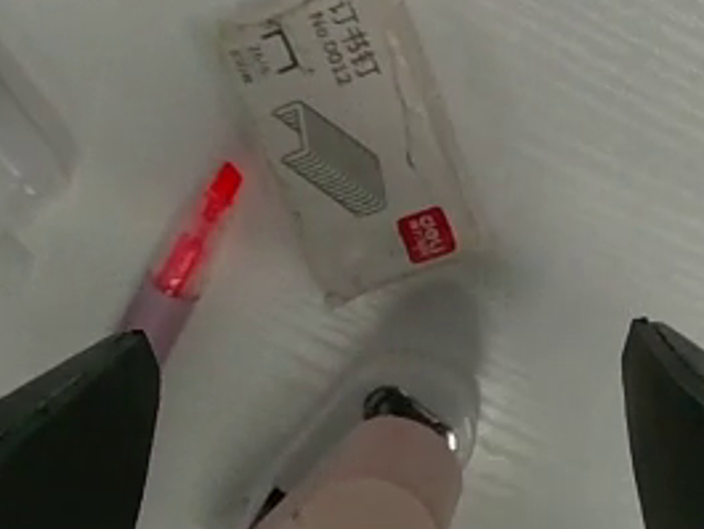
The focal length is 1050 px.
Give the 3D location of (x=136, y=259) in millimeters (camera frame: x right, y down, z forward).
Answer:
(-40, -1, 201)

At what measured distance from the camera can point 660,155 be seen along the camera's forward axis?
179 mm

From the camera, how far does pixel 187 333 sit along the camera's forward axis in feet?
0.671

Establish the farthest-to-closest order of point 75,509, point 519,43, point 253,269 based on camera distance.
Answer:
1. point 253,269
2. point 519,43
3. point 75,509

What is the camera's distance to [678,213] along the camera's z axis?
0.181 meters

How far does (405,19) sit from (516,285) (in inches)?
2.04

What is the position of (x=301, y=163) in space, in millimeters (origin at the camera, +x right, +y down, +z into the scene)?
(-9, -18, 184)

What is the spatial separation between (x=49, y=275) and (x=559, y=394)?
0.100 meters

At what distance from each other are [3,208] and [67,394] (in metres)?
0.094

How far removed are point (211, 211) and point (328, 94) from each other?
0.032 metres

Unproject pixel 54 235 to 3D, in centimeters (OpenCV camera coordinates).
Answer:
(-5.6, -0.6, 20.3)

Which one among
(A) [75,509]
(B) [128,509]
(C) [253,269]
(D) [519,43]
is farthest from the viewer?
(C) [253,269]

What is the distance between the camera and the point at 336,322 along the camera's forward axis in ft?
0.652

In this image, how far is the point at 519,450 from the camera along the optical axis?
0.661ft

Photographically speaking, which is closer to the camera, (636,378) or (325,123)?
(636,378)

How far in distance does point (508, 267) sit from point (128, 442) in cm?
8.0

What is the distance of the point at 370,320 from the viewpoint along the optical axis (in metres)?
0.197

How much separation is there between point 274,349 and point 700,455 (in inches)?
4.22

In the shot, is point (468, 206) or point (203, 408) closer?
point (468, 206)

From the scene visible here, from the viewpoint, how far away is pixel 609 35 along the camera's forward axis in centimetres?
17.4

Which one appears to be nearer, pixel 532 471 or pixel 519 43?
pixel 519 43

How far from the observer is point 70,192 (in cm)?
19.9

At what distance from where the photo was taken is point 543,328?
0.631 ft
